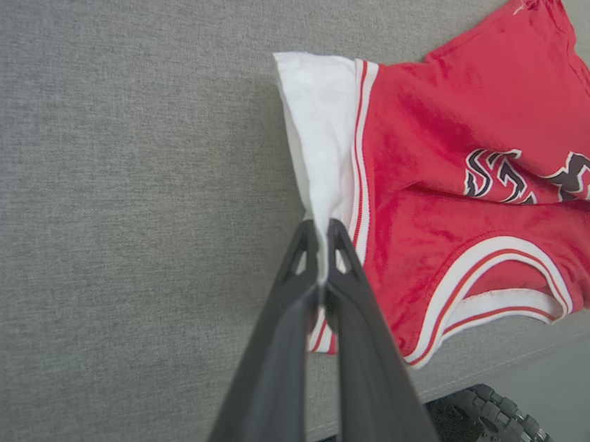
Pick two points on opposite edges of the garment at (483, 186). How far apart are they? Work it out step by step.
Real span ≈ 21.3 cm
Edge pixels: (438, 49), (526, 315)
Span in the image = √((526 - 438)² + (315 - 49)²) = 280 px
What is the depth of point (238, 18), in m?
0.196
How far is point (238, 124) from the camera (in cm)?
18.5
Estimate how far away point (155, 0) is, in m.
0.179
